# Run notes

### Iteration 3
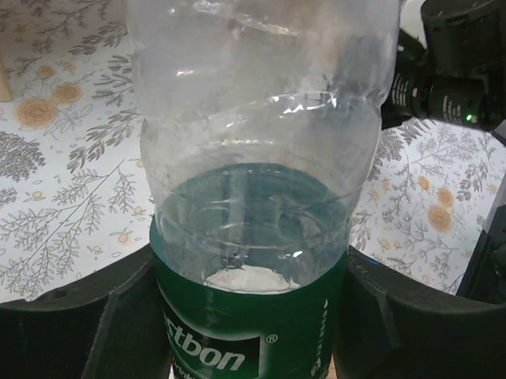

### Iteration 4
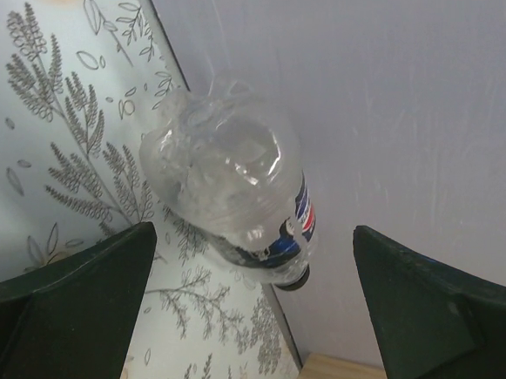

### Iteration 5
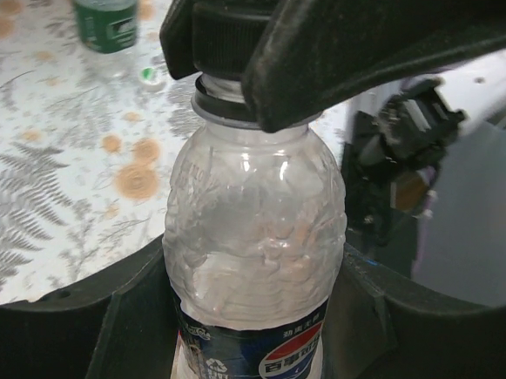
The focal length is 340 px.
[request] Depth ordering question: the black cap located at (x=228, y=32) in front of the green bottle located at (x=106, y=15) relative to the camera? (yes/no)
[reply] yes
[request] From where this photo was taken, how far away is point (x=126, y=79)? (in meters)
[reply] 0.433 metres
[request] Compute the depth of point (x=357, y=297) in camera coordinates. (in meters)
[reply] 0.083 metres
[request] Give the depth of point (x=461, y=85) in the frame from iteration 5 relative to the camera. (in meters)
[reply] 0.352 metres
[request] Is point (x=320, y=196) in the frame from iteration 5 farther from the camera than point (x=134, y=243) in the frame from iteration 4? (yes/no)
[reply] no
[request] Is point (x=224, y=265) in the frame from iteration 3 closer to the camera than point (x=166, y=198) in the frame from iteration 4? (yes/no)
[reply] yes
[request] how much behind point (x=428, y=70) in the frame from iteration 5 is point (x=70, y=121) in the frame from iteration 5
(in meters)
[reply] 0.309 metres
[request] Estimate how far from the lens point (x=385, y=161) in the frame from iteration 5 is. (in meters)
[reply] 0.436 metres
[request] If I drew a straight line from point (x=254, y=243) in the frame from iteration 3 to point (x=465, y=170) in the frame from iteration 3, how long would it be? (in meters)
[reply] 0.561 metres
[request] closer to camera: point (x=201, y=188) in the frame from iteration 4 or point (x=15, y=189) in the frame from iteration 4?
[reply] point (x=15, y=189) in the frame from iteration 4
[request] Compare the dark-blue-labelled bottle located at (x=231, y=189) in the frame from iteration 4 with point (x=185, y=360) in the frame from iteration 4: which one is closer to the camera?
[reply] the dark-blue-labelled bottle located at (x=231, y=189) in the frame from iteration 4
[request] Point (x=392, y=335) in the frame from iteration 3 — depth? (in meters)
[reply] 0.064 metres
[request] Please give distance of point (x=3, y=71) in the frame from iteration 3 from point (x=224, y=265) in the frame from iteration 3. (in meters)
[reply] 0.401 metres
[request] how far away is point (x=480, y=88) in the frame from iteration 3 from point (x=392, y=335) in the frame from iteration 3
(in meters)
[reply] 0.282 metres
